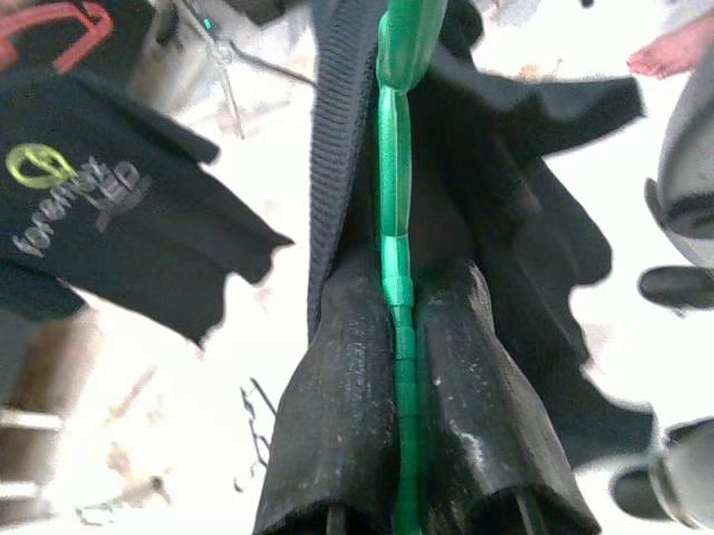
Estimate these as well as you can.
Q: Say which is nearer to the lens: the surface at (183, 492) or the surface at (48, 311).
A: The surface at (48, 311)
Q: the surface at (153, 501) vs the surface at (293, 382), which is further away
A: The surface at (153, 501)
Q: Range to the surface at (366, 300)?
A: 74 mm
Q: Between the surface at (366, 300) and the surface at (48, 311), what's the distance?
A: 881 mm
Q: camera to the surface at (209, 201) distance pls
A: 816 mm
Q: Let me know the depth of the surface at (250, 378).
A: 1067 mm
